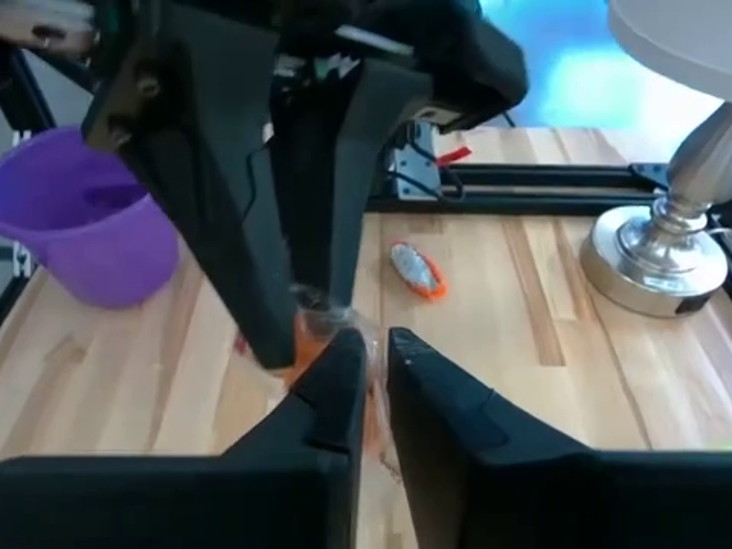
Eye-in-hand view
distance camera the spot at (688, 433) About 16.4 inches
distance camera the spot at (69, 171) About 18.8 inches
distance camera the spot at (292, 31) About 5.0 inches
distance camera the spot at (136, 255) About 16.9 inches
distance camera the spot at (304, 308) About 5.0 inches
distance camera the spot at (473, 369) About 17.7 inches
